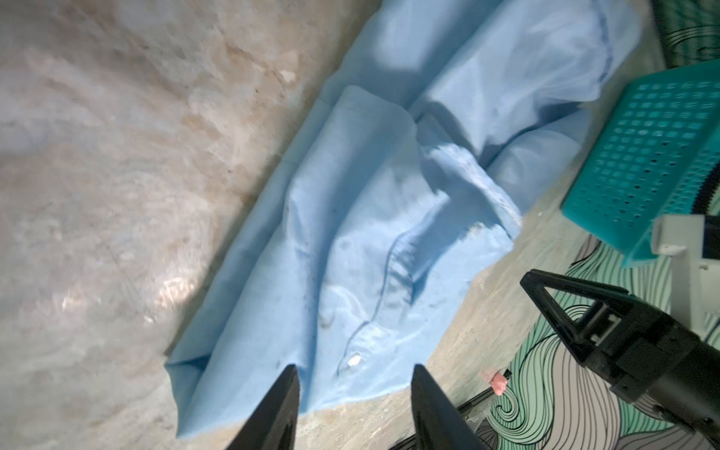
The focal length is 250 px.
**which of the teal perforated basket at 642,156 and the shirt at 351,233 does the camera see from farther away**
the teal perforated basket

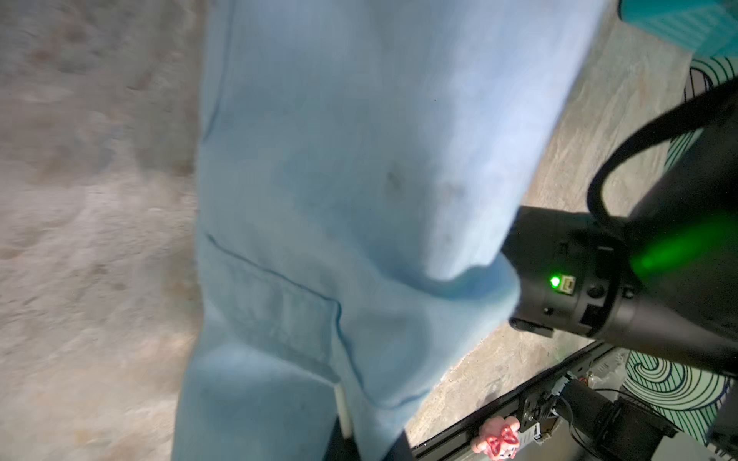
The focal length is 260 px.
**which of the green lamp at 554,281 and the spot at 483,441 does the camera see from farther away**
the spot at 483,441

